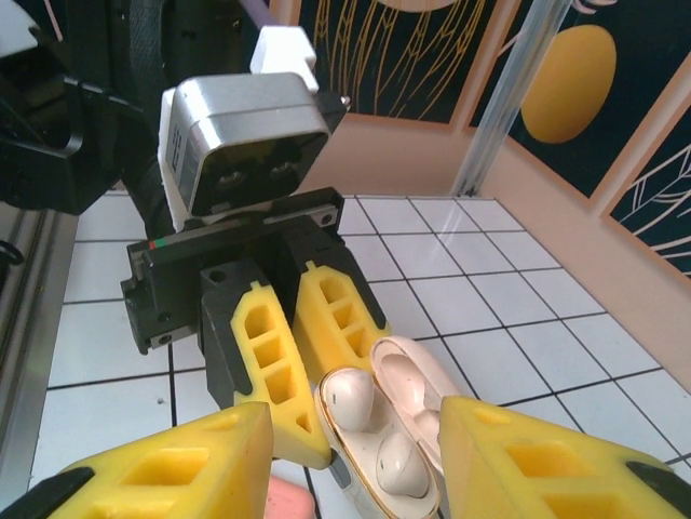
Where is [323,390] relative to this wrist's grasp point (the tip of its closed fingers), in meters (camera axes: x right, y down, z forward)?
(-0.009, 0.005, 0.039)

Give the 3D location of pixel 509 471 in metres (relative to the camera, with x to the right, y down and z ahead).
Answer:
(0.023, 0.030, 0.061)

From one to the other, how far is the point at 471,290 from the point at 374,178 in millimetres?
311

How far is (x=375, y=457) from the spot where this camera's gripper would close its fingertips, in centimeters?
4.2

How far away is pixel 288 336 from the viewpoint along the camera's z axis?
148 millimetres

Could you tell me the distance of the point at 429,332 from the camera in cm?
51.4

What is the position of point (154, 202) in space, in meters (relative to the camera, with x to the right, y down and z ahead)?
(-0.094, -0.030, 0.209)

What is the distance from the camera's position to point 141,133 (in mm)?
208

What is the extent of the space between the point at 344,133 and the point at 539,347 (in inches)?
17.90

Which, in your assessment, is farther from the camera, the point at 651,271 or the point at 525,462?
the point at 651,271

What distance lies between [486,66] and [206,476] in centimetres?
81.0

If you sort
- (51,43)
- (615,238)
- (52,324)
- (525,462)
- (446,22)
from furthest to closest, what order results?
(446,22), (615,238), (52,324), (51,43), (525,462)

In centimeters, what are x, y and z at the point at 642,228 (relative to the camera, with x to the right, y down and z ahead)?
(40.9, -4.8, 58.1)

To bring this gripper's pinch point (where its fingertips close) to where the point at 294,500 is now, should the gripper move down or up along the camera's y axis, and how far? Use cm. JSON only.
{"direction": "down", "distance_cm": 14.7}

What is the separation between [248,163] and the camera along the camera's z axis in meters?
0.125

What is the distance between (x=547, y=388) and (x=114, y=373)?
455 mm

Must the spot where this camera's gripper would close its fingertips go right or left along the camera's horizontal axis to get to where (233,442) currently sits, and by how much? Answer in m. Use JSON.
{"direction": "left", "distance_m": 0.021}

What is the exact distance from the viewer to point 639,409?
0.496 meters

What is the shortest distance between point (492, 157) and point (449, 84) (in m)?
0.180

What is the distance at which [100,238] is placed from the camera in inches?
19.95

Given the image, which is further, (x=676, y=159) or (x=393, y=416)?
(x=676, y=159)

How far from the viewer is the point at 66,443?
1.077 feet

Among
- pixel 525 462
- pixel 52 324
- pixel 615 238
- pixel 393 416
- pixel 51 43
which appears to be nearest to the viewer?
pixel 525 462

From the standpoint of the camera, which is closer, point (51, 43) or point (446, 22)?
point (51, 43)

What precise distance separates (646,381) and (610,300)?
0.134 meters

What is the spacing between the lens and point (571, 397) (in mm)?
486

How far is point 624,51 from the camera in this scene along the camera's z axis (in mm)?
593
